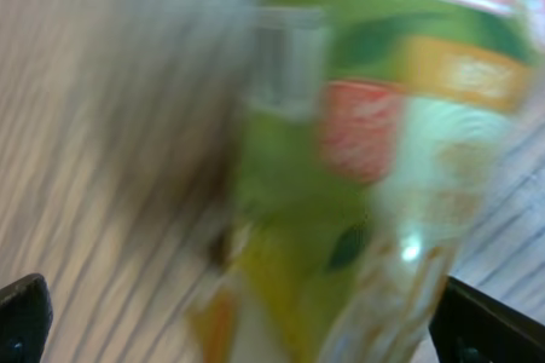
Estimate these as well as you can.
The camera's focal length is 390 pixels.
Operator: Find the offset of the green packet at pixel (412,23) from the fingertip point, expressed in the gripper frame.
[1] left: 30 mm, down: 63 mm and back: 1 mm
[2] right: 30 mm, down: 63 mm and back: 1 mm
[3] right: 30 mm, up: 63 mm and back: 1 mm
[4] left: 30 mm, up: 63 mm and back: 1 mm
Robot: 3
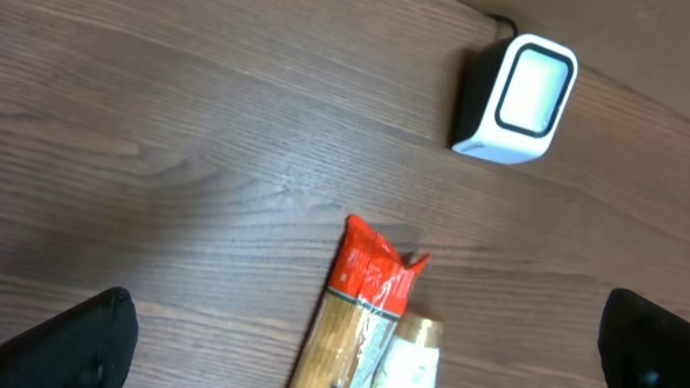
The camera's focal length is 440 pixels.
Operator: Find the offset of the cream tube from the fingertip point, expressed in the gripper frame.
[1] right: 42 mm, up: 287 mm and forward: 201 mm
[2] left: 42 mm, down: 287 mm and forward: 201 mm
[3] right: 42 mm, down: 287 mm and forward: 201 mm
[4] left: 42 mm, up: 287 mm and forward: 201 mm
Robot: 3
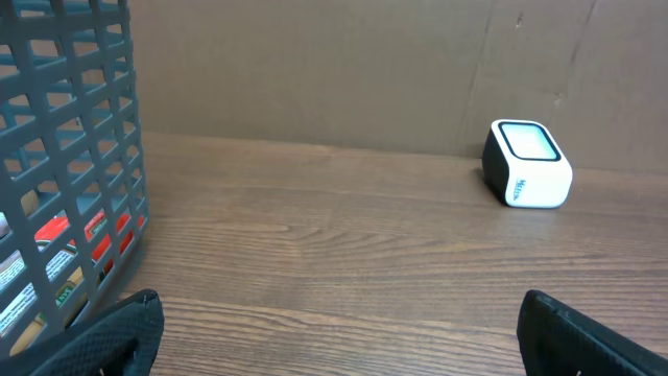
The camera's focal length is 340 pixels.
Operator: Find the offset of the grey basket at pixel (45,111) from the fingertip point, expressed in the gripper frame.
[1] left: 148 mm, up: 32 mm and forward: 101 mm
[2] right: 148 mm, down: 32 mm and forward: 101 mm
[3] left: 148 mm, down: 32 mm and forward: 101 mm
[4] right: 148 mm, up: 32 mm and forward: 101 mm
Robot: 1
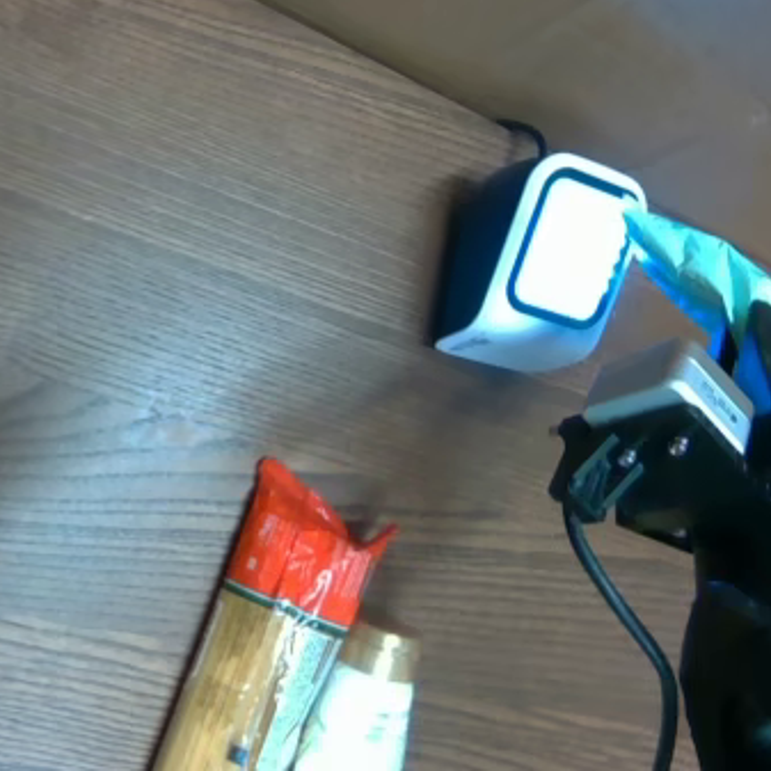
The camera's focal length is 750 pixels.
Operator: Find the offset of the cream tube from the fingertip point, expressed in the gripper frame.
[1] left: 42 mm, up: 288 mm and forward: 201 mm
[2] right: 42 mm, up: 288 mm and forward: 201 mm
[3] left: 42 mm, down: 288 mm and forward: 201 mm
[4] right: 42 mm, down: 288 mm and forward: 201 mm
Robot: 4
